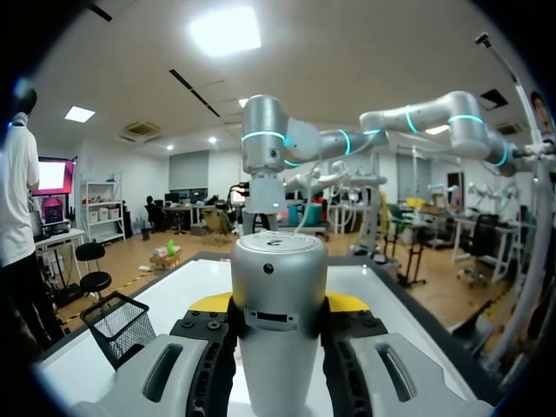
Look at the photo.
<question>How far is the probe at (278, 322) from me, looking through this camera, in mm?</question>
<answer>Approximately 74 millimetres.</answer>
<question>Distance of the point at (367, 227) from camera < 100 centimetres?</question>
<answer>No.</answer>
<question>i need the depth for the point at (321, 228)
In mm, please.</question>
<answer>Approximately 1444 millimetres.</answer>
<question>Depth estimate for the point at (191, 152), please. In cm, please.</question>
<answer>Approximately 484.6 centimetres.</answer>
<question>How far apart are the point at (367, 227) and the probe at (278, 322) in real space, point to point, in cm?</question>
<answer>Approximately 223.1 centimetres.</answer>
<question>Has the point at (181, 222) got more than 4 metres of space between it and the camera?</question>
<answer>Yes.</answer>
